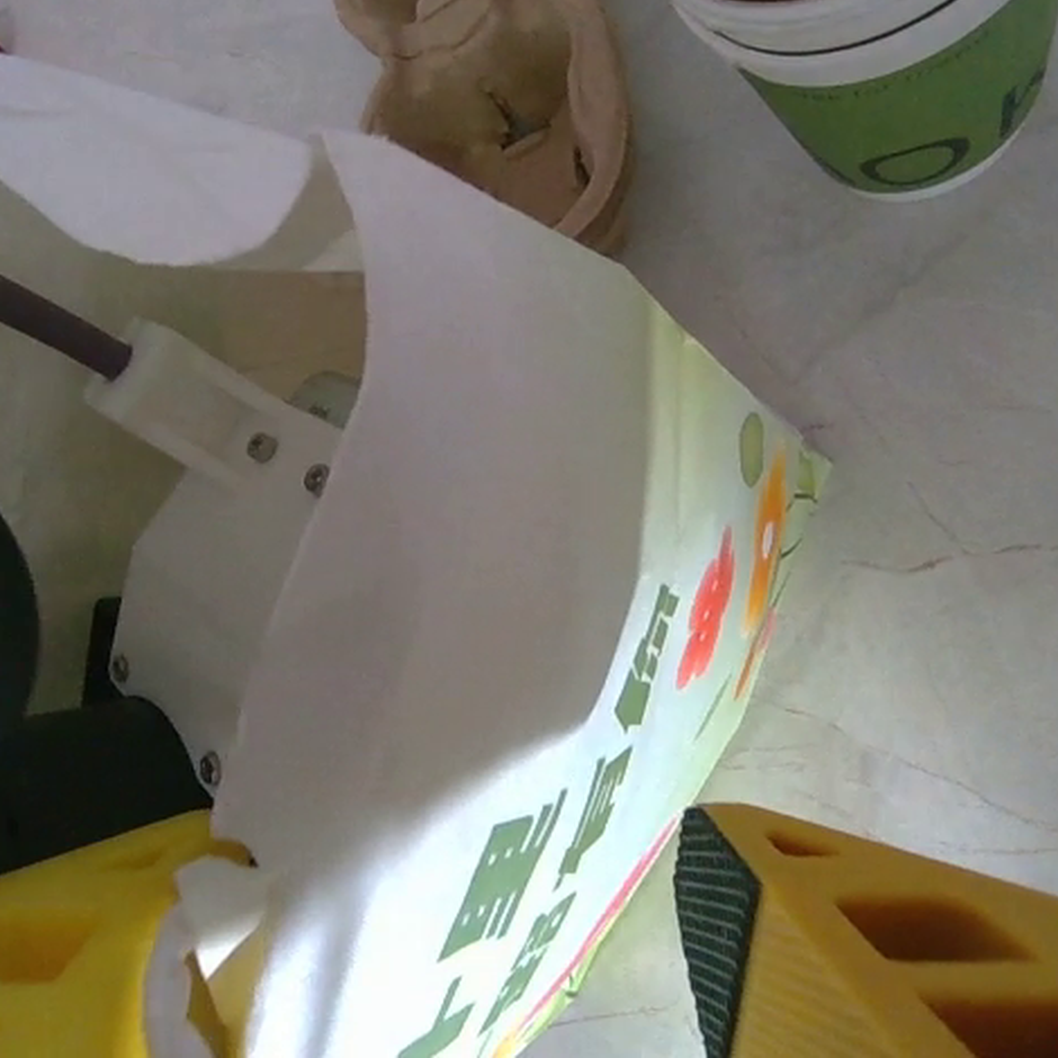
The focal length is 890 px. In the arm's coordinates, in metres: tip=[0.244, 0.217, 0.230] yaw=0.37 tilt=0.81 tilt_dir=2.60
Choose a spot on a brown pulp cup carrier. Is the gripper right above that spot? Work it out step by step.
Brown pulp cup carrier: pixel (503, 88)
Going straight down, the gripper lands at: (847, 721)
Gap right in the image ≈ -0.092 m
Gap up in the image ≈ 0.228 m
Image right, in the arm's axes = (cos(yaw), sin(yaw)) = (cos(0.37), sin(0.37)) = (0.932, 0.362)
Image up, in the arm's axes = (-sin(yaw), cos(yaw)) = (-0.362, 0.932)
Move = gap right × image right + gap up × image up = -0.092 × (0.932, 0.362) + 0.228 × (-0.362, 0.932) = (-0.168, 0.179) m
Goal = tip + move = (0.244, 0.217) + (-0.168, 0.179) = (0.076, 0.396) m
Length of the move = √((-0.168)² + 0.179²) = 0.245 m
Lined up (within 0.02 m)? 0.245 ≥ 0.02, so no
